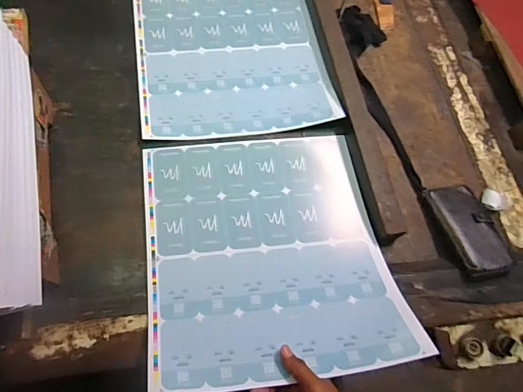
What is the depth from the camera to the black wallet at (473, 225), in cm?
65.0
